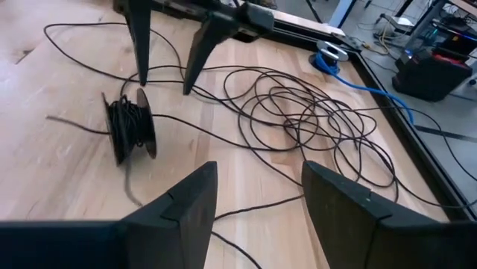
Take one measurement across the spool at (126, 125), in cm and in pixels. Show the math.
Real span ≈ 3.7 cm
Edge pixels: (108, 129), (152, 122)
Span in pixels = √((152 − 108)² + (129 − 122)²) = 45 px
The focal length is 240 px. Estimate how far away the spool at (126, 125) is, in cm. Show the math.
Depth = focal length × real span ÷ span in pixels = 240 × 3.7 ÷ 45 = 19.7 cm
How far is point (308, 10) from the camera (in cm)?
328.8
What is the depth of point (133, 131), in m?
0.211
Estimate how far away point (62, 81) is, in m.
0.281
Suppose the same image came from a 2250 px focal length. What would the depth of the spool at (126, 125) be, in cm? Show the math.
Depth = focal length × real span ÷ span in pixels = 2250 × 3.7 ÷ 45 = 185.0 cm
